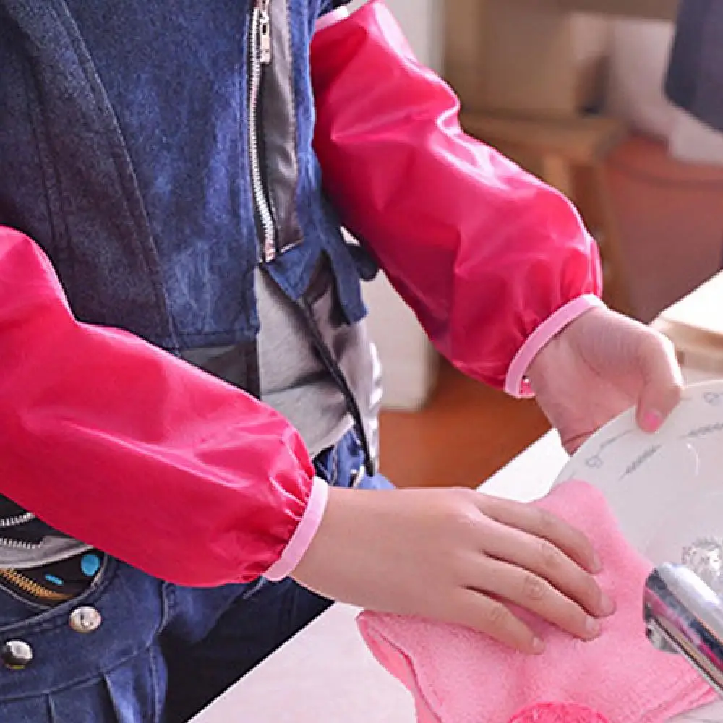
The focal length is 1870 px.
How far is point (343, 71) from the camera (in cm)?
116.3
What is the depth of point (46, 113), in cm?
95.2
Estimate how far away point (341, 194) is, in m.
1.17
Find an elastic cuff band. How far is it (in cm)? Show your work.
Location: (541, 340)
Opposite edges: (505, 390), (586, 293)
Span in pixels = √((586 - 505)² + (390 - 293)²) = 126 px
Real span ≈ 7.5 cm
Depth = focal length · real span / span in pixels = 1870 · 7.5 / 126 = 111.3 cm
